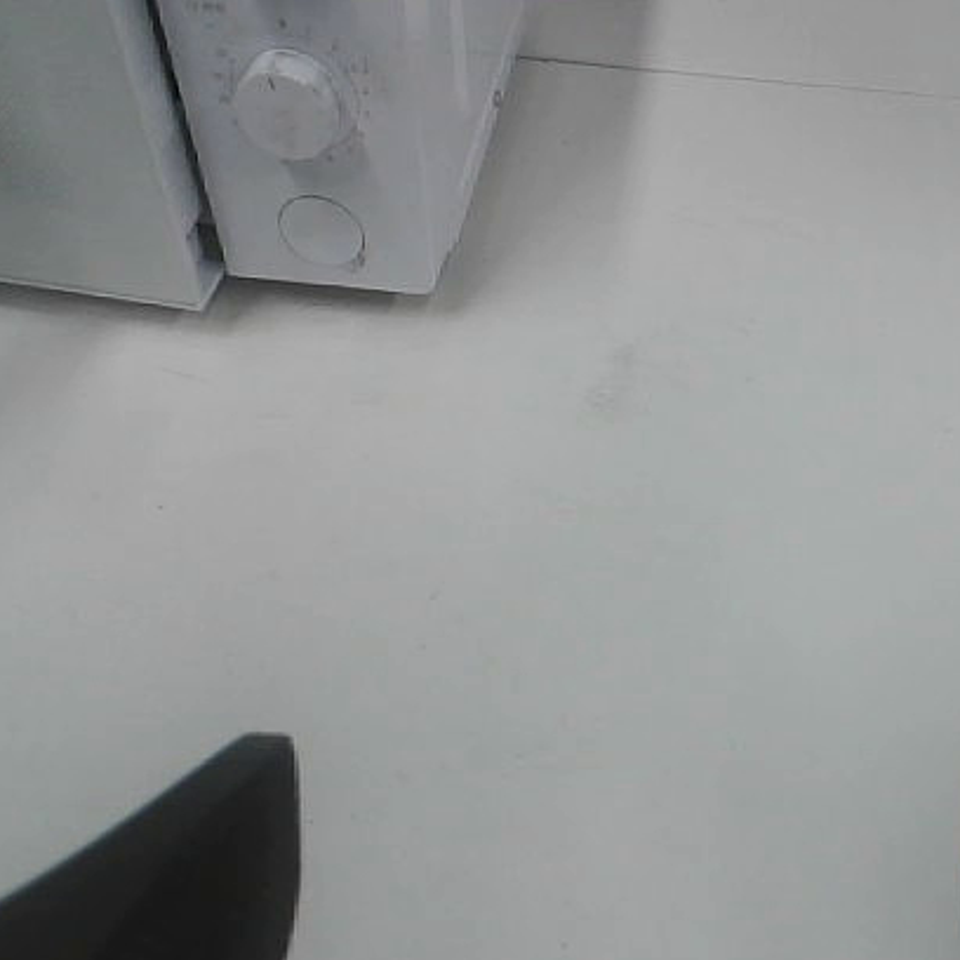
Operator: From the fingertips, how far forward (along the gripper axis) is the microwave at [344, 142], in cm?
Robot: Roughly 38.8 centimeters ahead of the tips.
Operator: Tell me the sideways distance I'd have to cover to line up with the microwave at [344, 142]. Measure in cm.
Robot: Roughly 11.3 centimeters left.
